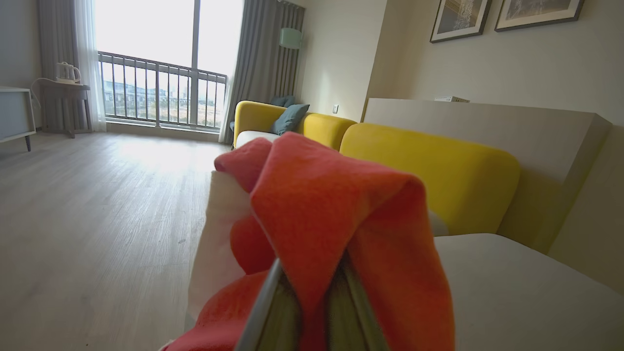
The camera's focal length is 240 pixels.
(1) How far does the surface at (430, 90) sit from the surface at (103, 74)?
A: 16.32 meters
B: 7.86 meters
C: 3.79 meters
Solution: C
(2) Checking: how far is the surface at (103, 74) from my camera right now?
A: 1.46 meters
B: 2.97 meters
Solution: B
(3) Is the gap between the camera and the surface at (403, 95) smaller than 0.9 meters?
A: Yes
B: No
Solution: B
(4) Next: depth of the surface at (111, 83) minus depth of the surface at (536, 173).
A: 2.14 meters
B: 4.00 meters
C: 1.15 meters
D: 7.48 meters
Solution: A
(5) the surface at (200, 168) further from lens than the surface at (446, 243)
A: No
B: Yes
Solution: B
